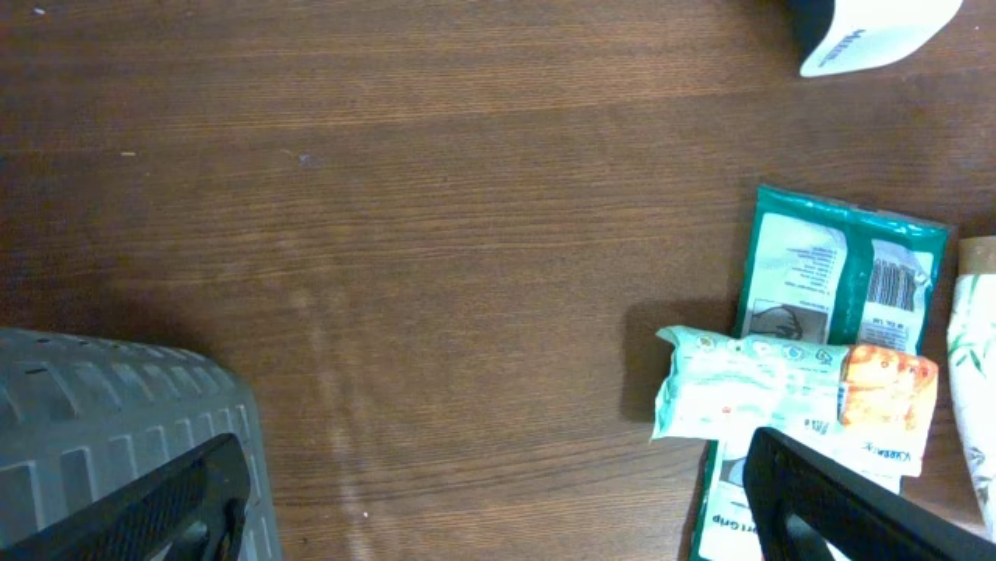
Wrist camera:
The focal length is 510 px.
Q: Side offset from my fingertips to the white barcode scanner at (856, 33)?
A: That's 0.24 metres to the right.
Q: Tell me whether the mint packet at (842, 270) is left or right of the end effector.
A: Right, I think.
Q: What's the distance from my viewpoint to the mint packet at (842, 270)?
A: The depth is 0.35 metres.
